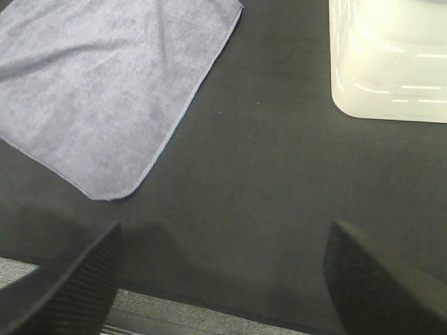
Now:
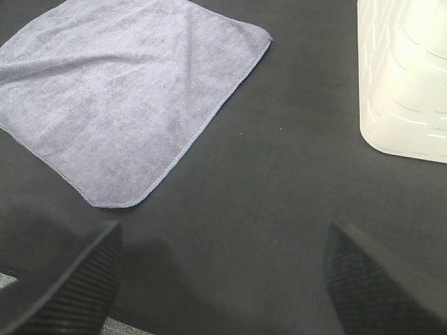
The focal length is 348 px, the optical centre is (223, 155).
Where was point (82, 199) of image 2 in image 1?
[81, 193]
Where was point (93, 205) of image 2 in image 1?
[92, 198]
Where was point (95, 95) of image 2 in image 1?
[76, 89]
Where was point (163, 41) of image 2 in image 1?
[134, 21]
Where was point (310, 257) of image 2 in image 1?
[291, 223]
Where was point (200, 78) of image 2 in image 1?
[176, 59]
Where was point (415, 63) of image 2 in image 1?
[372, 42]
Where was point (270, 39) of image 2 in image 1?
[241, 7]
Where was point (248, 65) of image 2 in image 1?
[221, 39]
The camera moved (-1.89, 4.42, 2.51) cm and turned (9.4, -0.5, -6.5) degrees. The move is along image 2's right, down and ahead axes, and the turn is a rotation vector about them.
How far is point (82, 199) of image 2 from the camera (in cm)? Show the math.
Match in image 1: (81, 193)
Lens distortion: small
Corrected for the turn = (81, 193) rotated by (-9.4, 0.5, 6.5) degrees = (74, 235)
Shift in y = 235 - 199 = 36 px
Pixels from centre = 235 - 155 = 80 px
Depth = (focal length * move down - pixels from centre * move ahead) / shift = (348 * 4.42 - 80 * 2.51) / 36 = (1538.16 - 200.8) / 36 = 1337.36 / 36 = 37.1 cm
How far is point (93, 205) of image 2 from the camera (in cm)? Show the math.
Match in image 1: (92, 198)
Lens distortion: small
Corrected for the turn = (92, 198) rotated by (-9.4, 0.5, 6.5) degrees = (84, 242)
Shift in y = 242 - 205 = 37 px
Pixels from centre = 242 - 155 = 87 px
Depth = (focal length * move down - pixels from centre * move ahead) / shift = (348 * 4.42 - 87 * 2.51) / 37 = (1538.16 - 218.37) / 37 = 1319.79 / 37 = 35.7 cm
